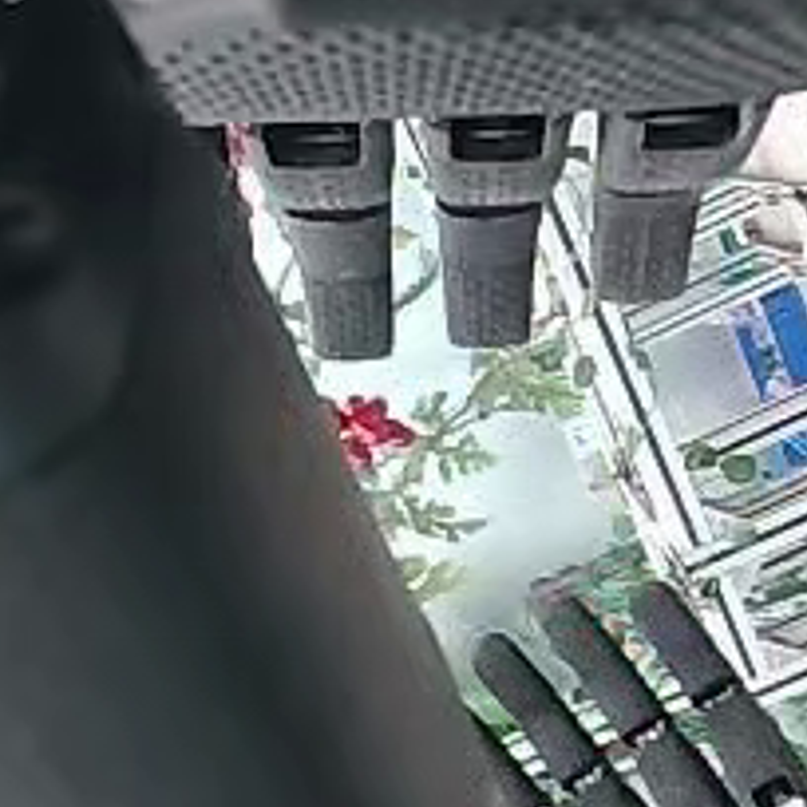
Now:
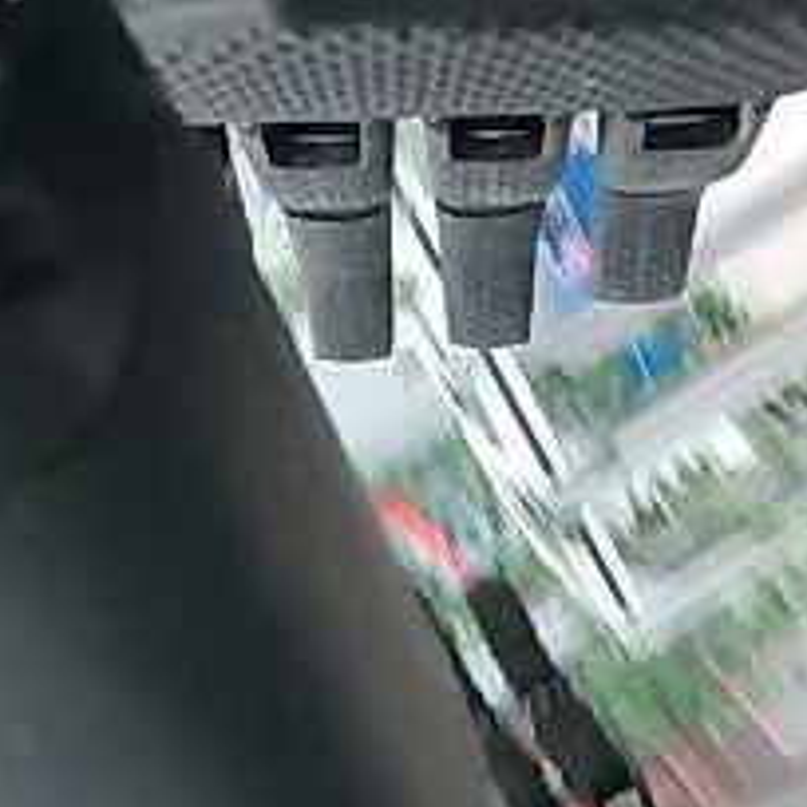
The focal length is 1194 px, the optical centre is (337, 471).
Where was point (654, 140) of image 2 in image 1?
on the gripper
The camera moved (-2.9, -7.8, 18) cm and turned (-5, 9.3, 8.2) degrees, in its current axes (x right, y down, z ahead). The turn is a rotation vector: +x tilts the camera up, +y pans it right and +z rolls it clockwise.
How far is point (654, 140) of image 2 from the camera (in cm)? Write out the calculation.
Match in image 1: it moves with the camera, so can't triangulate
Depth by eye ≈ 14.3 cm
